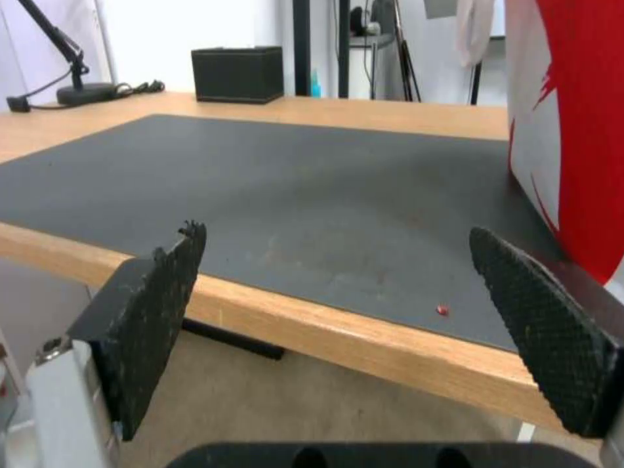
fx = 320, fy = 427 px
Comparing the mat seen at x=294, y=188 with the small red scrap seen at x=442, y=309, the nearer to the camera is the small red scrap.
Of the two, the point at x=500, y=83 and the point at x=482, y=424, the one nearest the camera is the point at x=482, y=424.
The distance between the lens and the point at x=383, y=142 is 20.8 inches.
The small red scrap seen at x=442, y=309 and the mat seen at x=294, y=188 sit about 8.5 inches from each other.
